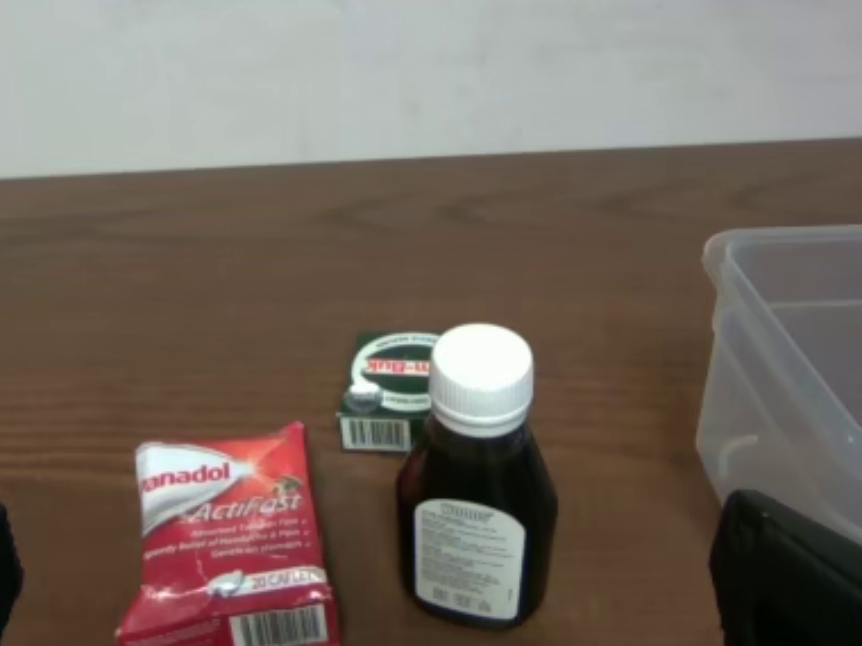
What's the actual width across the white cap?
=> Just about 29 mm.
